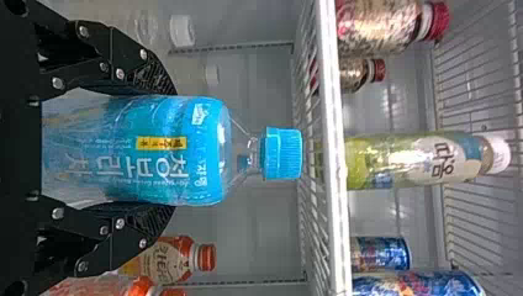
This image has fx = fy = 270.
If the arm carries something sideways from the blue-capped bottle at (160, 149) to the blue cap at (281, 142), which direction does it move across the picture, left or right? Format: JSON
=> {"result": "right"}
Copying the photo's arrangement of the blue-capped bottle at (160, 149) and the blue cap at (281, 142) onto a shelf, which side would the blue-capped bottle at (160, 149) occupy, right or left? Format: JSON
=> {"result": "left"}
